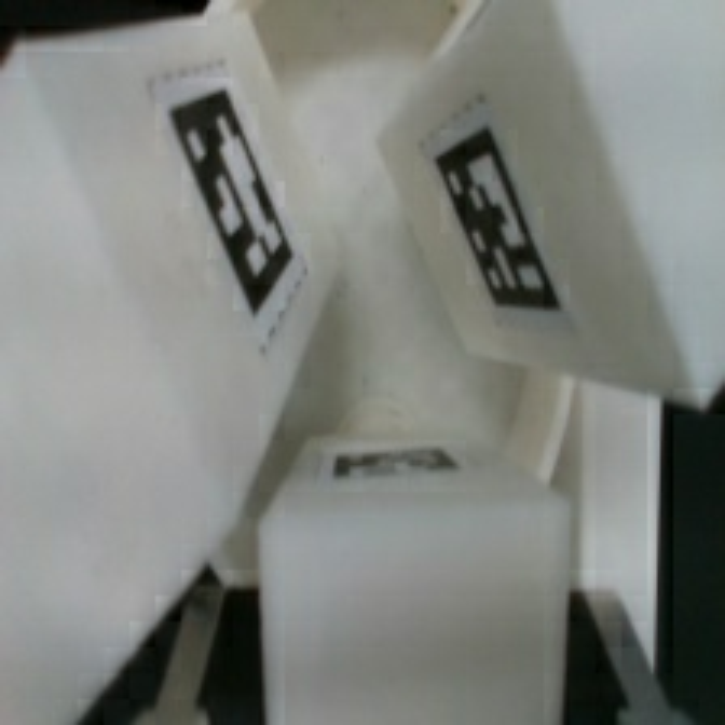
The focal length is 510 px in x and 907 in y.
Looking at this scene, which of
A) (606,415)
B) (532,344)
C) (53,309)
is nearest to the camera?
(53,309)

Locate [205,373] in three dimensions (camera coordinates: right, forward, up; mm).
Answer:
(-18, 57, -1)

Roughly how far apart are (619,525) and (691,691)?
0.071 meters

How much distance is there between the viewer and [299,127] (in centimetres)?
13.5

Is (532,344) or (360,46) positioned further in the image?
(360,46)

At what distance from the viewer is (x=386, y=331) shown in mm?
142

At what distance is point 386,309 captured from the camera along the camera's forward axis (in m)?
0.141

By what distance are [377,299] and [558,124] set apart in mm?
83

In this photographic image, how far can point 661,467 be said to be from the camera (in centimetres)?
15.9

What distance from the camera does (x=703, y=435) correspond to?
16.1 cm

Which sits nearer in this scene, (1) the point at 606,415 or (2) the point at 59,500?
(2) the point at 59,500

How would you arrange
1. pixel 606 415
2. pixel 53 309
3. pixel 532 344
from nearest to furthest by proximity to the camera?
pixel 53 309
pixel 532 344
pixel 606 415

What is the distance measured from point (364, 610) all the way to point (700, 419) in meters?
0.145

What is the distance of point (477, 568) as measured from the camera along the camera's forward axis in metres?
0.061

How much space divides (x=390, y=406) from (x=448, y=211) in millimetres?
54

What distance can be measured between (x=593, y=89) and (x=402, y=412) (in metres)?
0.093

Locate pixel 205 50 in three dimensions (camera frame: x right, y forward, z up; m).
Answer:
(-0.025, 0.081, 0.027)

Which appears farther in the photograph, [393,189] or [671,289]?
[393,189]

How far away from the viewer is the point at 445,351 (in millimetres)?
142

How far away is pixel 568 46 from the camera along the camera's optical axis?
0.055 meters

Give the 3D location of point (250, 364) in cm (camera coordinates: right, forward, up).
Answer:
(-1.5, 6.6, -0.1)

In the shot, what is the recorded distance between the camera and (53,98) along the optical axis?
0.161ft

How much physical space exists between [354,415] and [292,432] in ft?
0.057
